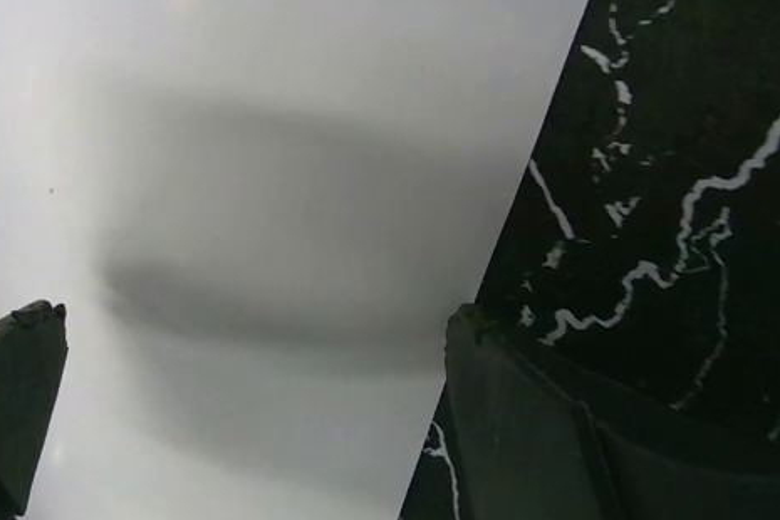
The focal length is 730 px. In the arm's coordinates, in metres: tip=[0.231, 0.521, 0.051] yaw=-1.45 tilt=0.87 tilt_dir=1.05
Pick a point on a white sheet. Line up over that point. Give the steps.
White sheet: at (175, 46)
Spot straight below the gripper: (343, 272)
Gap right in the picture ≈ -0.053 m
Gap up in the picture ≈ 0.047 m
Picture right, in the arm's axes = (cos(yaw), sin(yaw)) = (cos(-1.45), sin(-1.45)) = (0.121, -0.993)
Picture up, in the arm's axes = (-sin(yaw), cos(yaw)) = (0.993, 0.121)
Move = gap right · picture right + gap up · picture up = -0.053 · (0.121, -0.993) + 0.047 · (0.993, 0.121) = (0.040, 0.058) m
Target = tip + move = (0.231, 0.521) + (0.040, 0.058) = (0.271, 0.579) m
Distance to move = √(0.040² + 0.058²) = 0.070 m
Lined up before moving (within 0.02 m)? 0.070 ≥ 0.02, so no
